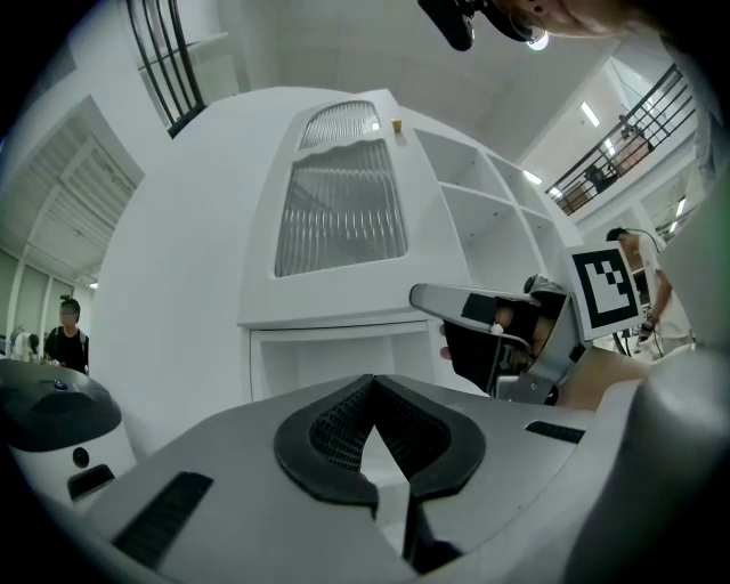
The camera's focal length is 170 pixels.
For the spot at (380, 383) versus the spot at (224, 234), closer to the camera is the spot at (380, 383).
Measured from the camera, the spot at (219, 363) is 36 centimeters away.
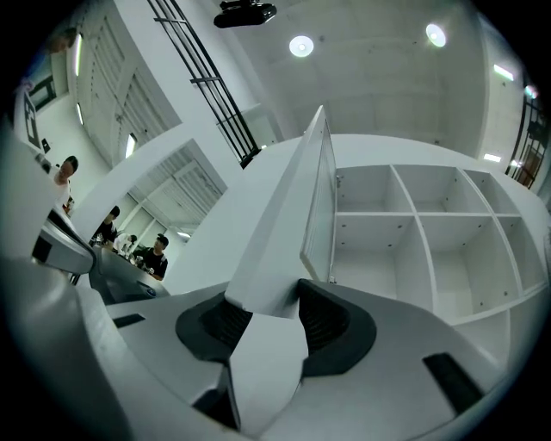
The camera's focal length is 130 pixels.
For the spot at (231, 109) versus the spot at (363, 264), closer to the camera is the spot at (363, 264).
Measured from the camera, the spot at (362, 197) is 64 centimeters away.
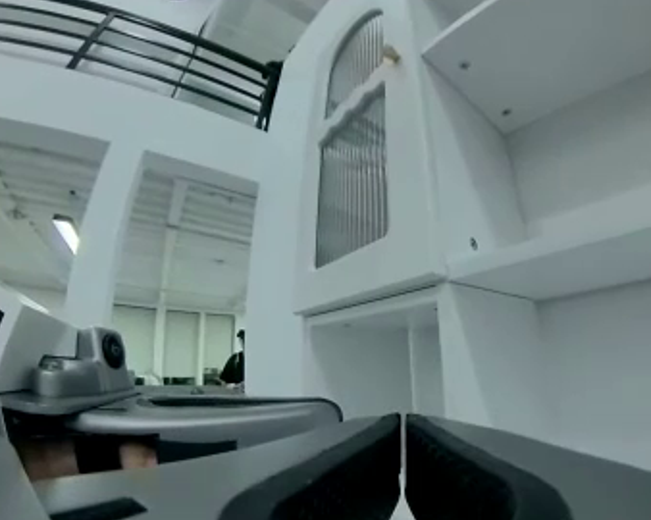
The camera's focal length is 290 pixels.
For the spot at (305, 280) versus the spot at (455, 266), closer to the camera is the spot at (455, 266).
Measured from the camera, the spot at (582, 395) is 27 centimeters away.
